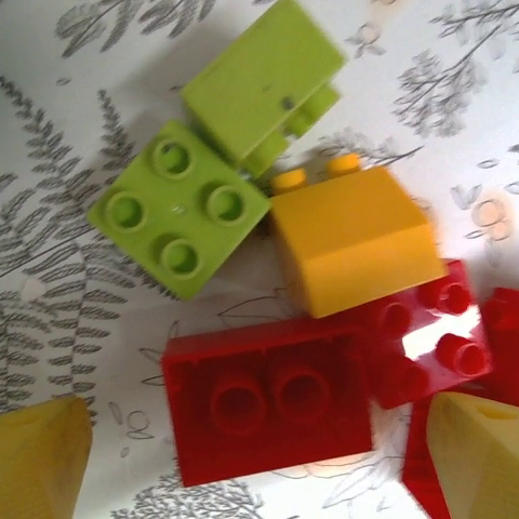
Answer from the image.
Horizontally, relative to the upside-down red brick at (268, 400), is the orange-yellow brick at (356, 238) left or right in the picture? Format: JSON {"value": "right"}
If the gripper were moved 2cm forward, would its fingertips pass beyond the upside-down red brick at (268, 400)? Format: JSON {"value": true}
